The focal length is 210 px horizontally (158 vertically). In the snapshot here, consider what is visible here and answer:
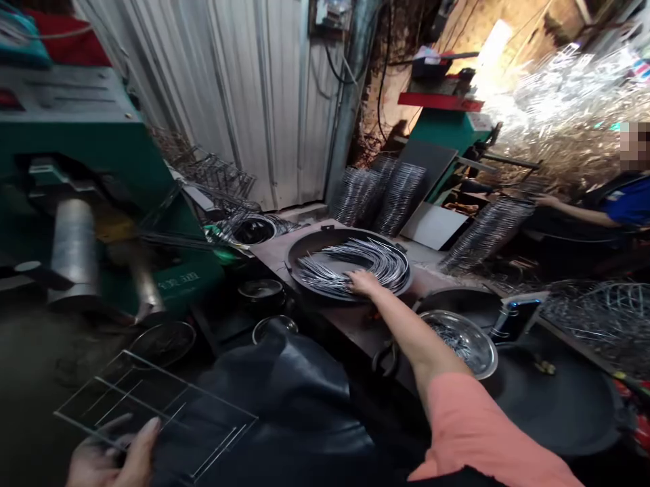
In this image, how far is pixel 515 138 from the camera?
7.758 ft

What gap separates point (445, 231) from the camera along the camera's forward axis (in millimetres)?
1611

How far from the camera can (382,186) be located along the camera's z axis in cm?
158.0

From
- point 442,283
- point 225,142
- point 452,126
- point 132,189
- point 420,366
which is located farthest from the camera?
point 452,126

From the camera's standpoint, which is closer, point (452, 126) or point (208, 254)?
point (208, 254)

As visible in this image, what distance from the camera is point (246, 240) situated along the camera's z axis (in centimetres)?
127.0

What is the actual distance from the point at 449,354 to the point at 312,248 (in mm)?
562

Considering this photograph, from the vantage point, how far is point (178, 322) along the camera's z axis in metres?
0.931

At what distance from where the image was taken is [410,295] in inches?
27.00

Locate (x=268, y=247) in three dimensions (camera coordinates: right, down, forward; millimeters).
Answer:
(-215, 23, 829)

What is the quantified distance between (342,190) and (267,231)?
1.965 ft

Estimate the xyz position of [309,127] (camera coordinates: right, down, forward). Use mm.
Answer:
(-88, -902, 1284)

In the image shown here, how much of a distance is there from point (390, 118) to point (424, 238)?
54.19 inches

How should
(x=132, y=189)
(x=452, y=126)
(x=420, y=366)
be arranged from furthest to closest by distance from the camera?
(x=452, y=126) > (x=132, y=189) > (x=420, y=366)

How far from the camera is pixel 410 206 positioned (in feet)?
5.000

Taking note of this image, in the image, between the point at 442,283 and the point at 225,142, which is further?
the point at 225,142

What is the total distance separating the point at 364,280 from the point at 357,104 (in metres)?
1.403

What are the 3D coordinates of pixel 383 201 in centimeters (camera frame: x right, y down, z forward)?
(43.4, -40.8, 158.9)

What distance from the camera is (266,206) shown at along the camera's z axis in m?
1.577

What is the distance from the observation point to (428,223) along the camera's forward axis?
5.502ft

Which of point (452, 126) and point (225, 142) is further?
point (452, 126)

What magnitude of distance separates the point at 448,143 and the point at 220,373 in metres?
1.730

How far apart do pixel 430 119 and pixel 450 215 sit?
807 millimetres
